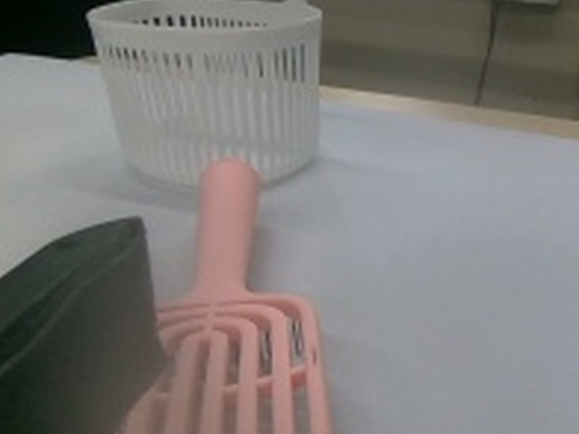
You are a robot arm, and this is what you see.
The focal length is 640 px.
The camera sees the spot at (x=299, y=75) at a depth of 36.6 centimeters.
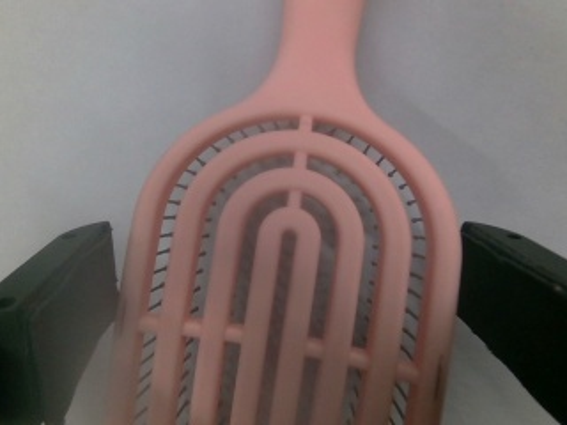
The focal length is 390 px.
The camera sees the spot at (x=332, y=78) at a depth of 9.7 centimeters.
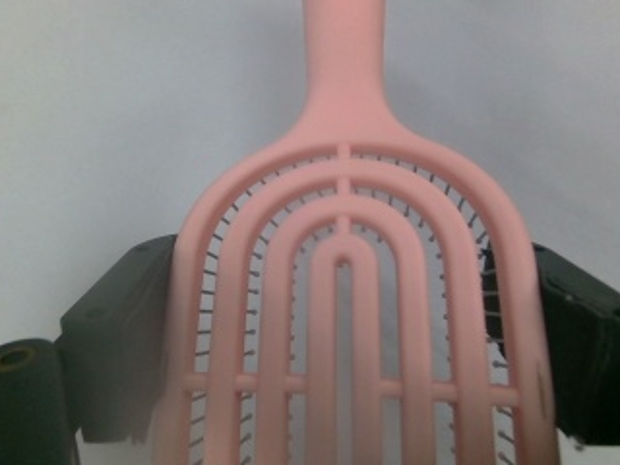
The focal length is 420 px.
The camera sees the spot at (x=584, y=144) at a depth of 18.3 centimeters.
